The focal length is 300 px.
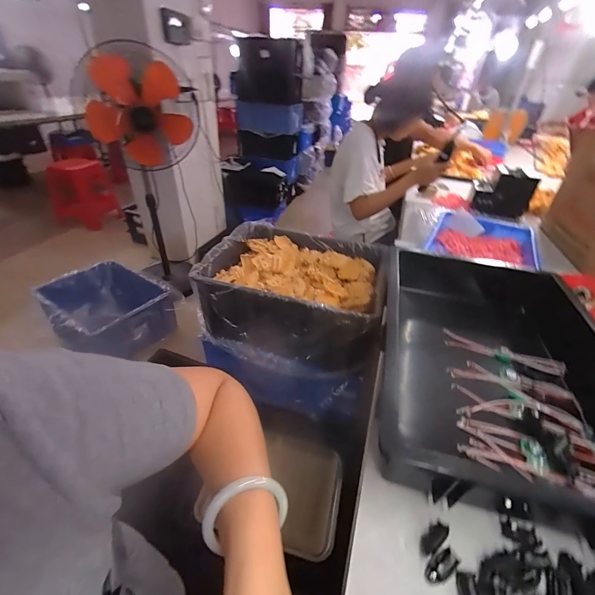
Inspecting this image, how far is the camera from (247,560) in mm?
199

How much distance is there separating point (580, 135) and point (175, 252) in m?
2.073

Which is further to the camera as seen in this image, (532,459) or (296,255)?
(296,255)

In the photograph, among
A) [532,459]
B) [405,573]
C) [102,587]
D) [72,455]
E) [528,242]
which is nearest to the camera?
[72,455]

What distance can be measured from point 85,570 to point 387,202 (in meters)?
1.179

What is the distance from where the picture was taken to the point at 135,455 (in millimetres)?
220

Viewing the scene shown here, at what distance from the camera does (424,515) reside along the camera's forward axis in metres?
0.322

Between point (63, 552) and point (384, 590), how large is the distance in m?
0.270

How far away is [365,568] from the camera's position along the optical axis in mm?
294

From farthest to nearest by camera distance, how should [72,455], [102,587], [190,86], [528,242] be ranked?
[190,86]
[528,242]
[102,587]
[72,455]

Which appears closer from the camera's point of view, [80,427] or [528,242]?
[80,427]

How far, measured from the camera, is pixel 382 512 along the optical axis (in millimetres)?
330

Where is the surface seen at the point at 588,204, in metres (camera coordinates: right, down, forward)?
(0.781, -0.250, 0.813)

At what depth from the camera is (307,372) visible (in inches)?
35.17

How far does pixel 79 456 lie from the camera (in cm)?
17.6

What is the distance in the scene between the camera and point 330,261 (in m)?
1.065

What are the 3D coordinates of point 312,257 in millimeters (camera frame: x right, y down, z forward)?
(53, -142, 1074)

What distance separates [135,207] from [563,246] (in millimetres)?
2712

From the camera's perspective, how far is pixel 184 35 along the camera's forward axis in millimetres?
1769

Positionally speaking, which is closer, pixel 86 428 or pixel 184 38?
pixel 86 428

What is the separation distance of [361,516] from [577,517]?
22.6 cm

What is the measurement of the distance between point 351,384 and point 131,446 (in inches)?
30.25

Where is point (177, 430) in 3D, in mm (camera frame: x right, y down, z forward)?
(-102, 112, 256)
